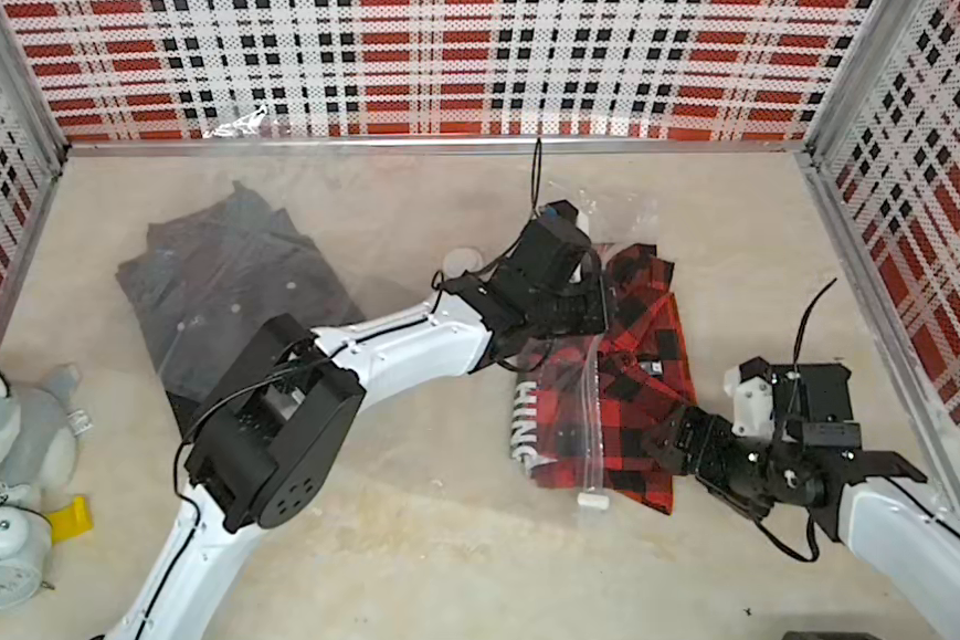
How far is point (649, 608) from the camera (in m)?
0.824
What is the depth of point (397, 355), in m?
0.630
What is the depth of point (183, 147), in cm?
128.5
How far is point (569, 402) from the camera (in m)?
0.912
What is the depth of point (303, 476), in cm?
55.4
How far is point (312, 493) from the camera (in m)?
0.596
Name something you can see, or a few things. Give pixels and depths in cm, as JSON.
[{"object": "black folded shirt", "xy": [207, 269], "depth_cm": 102.1}, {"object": "yellow small block", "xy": [76, 520], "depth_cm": 85.9}]
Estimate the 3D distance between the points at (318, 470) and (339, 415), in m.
0.054
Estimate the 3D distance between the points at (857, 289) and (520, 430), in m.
0.528
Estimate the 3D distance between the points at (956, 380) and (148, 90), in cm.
115.4
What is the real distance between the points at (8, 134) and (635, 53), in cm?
91.6
